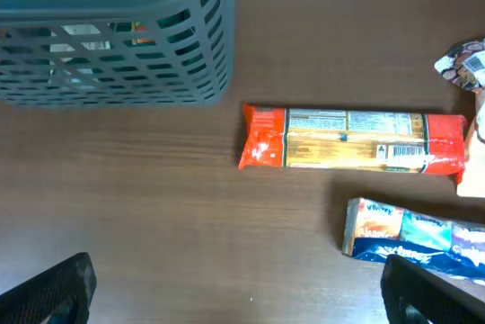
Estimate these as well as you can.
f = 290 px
Input: How far is it from the fingertips to the multicoloured tissue pack at <478, 252>, in centimeters?
Output: That's about 35.2 cm.
